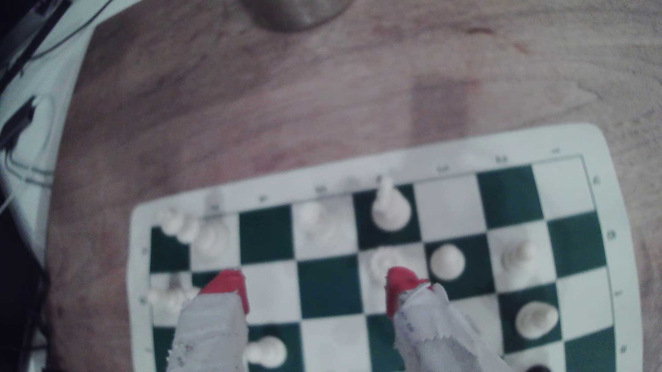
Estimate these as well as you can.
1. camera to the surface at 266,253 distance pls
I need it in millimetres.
258 mm
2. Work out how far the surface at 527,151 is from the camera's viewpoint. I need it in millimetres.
244 mm
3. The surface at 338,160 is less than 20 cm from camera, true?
No
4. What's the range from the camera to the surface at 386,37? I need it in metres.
0.296 m
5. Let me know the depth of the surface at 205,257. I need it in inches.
10.5 in
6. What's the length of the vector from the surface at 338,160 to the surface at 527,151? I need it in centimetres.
12.0 cm
